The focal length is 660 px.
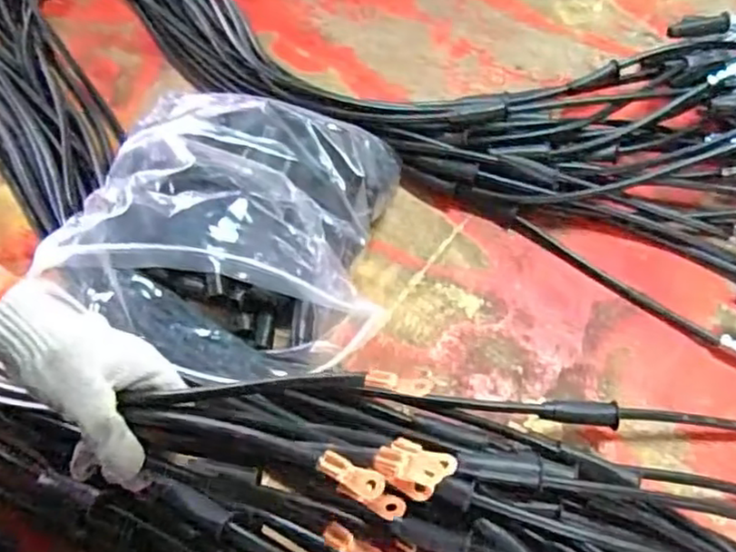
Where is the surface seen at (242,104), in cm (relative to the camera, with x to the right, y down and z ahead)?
(-12.2, -16.7, 65.1)

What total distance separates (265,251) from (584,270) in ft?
1.116

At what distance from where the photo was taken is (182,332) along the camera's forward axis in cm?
58.5

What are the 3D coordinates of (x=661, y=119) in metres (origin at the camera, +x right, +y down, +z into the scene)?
(0.323, -0.173, 0.729)

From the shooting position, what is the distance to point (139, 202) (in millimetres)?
487

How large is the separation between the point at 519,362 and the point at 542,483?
0.154 m

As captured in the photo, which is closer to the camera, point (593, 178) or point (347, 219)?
point (347, 219)

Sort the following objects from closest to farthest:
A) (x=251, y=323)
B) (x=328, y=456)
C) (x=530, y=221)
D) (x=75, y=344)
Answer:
(x=328, y=456), (x=75, y=344), (x=251, y=323), (x=530, y=221)

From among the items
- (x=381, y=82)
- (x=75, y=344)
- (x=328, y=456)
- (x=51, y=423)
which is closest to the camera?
(x=328, y=456)

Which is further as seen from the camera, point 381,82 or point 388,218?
point 381,82

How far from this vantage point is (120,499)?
19.35 inches

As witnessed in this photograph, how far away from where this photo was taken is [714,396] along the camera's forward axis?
0.588 meters

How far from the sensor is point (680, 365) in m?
0.600

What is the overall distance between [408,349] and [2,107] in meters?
0.543

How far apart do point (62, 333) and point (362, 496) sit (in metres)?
0.218

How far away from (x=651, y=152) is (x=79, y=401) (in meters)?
0.605

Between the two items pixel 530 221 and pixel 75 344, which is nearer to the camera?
pixel 75 344

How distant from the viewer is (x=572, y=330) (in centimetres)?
62.2

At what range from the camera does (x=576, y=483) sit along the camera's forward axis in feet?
1.576

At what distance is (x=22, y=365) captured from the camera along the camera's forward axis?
41.6 cm

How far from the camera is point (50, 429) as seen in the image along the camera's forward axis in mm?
546

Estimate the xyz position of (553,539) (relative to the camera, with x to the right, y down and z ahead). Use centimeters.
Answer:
(13.8, 19.6, 49.2)

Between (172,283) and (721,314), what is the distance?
52.1 centimetres
